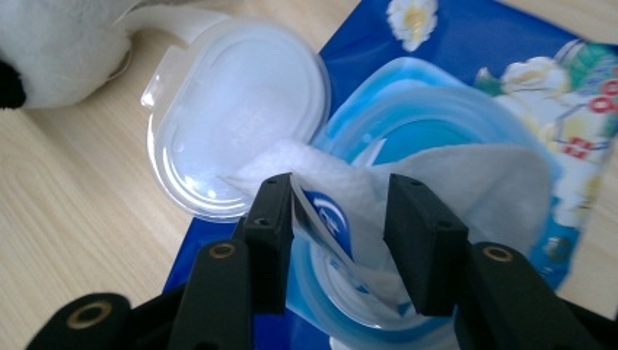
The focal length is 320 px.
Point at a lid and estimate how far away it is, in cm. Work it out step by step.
Location: (236, 94)
Edge pixels: (162, 182), (293, 34)
Apparent span = √((293 − 162)² + (182 − 34)²) = 198 px
True span ≈ 8.5 cm
Depth = focal length × true span / apparent span = 320 × 8.5 / 198 = 13.7 cm
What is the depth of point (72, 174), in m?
0.192
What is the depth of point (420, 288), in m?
0.075
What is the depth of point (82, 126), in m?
0.198
